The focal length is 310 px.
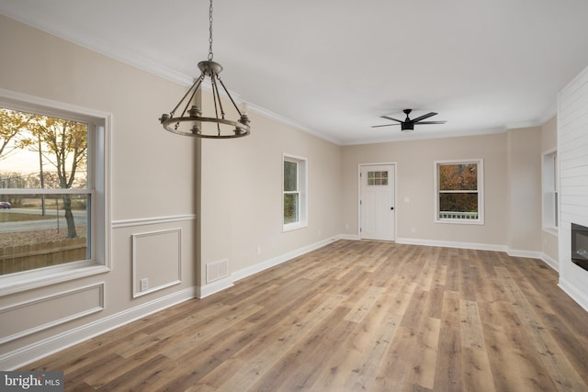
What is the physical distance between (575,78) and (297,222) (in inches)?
185

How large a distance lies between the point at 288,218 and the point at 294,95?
260cm

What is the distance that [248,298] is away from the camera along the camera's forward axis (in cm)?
373

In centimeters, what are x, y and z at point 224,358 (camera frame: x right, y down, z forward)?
(-54, 126, 240)

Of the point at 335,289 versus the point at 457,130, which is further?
the point at 457,130

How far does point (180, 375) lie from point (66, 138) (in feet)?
7.33

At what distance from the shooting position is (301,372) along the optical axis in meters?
2.22

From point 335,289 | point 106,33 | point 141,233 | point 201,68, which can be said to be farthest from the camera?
point 335,289

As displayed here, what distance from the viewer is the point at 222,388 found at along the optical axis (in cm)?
203

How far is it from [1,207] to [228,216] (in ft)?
7.48

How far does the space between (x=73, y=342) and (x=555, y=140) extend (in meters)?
6.84

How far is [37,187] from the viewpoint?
8.40 feet

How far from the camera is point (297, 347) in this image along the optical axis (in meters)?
2.57

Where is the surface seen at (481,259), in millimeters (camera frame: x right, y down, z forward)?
(3509, 1184, 5789)

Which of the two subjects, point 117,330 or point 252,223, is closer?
point 117,330

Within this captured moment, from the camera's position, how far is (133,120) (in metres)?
3.11

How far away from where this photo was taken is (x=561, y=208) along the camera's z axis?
161 inches

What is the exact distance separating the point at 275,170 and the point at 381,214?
3547 millimetres

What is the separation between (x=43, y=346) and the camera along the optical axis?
2422mm

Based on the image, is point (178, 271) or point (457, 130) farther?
point (457, 130)

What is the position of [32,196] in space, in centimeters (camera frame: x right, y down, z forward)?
(-214, 1, 253)

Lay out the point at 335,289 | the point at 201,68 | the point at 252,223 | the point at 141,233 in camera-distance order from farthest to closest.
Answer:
the point at 252,223 > the point at 335,289 > the point at 141,233 > the point at 201,68

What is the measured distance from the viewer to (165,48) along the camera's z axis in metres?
2.92
